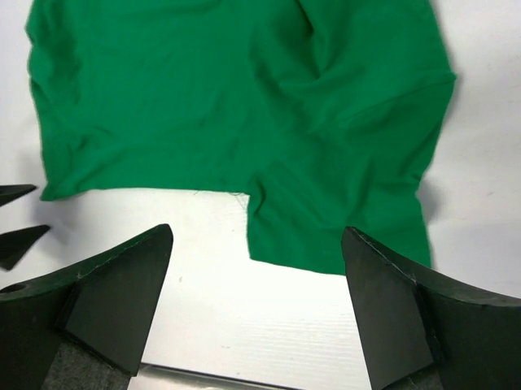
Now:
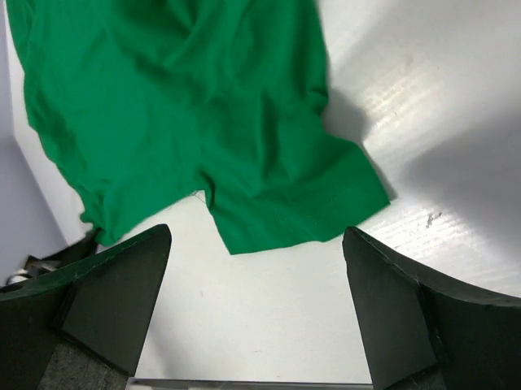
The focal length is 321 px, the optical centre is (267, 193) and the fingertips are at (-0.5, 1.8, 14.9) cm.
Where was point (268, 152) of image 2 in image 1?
[359, 203]
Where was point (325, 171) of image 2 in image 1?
[391, 234]
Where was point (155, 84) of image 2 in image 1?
[265, 95]
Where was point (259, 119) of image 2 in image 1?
[360, 174]
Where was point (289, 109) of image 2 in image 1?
[386, 178]
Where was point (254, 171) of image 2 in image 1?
[340, 212]
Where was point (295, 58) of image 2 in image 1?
[411, 149]
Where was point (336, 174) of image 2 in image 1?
[399, 239]
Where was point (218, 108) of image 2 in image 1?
[318, 145]
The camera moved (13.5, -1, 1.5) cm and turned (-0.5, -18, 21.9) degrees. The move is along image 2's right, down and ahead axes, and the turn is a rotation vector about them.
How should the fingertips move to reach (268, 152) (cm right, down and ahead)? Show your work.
In image 1: (359, 203)
Lens distortion: small
Without the rotation = (359, 203) rotated by (0.5, 18, -21.9) degrees = (477, 140)
Parallax in x = 477 - 268 = 209 px
Pixels from centre = 477 - 267 = 210 px
Depth = (focal length × move right - pixels from centre × move ahead) / parallax = (321 × 13.5 - 210 × 1.5) / 209 = (4333.5 - 315) / 209 = 4018.5 / 209 = 19.2 cm
Right of the camera = (x - centre x) × depth / focal length = (268 - 267) × 19.2 / 321 = 0.1 cm
Down from the camera = (y - centre y) × depth / focal length = (152 - 193) × 19.2 / 321 = -2.5 cm
From the fingertips = (right, down, depth) - fingertips = (0.1, -2.5, 19.2) - (-0.5, 1.8, 14.9) = (0.6, -4.3, 4.3) cm
Between the fingers? no
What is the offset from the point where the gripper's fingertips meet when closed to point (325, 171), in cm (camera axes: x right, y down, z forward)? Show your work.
In image 1: (391, 234)
Lens distortion: small
Without the rotation = (391, 234) rotated by (0.5, 18, -21.9) degrees = (533, 158)
Parallax in x = 533 - 325 = 208 px
Pixels from centre = 533 - 267 = 266 px
Depth = (focal length × move right - pixels from centre × move ahead) / parallax = (321 × 13.5 - 266 × 1.5) / 208 = (4333.5 - 399) / 208 = 3934.5 / 208 = 18.9 cm
Right of the camera = (x - centre x) × depth / focal length = (325 - 267) × 18.9 / 321 = 3.4 cm
Down from the camera = (y - centre y) × depth / focal length = (171 - 193) × 18.9 / 321 = -1.3 cm
From the fingertips = (right, down, depth) - fingertips = (3.4, -1.3, 18.9) - (-0.5, 1.8, 14.9) = (3.9, -3.1, 4.0) cm
Between the fingers? no
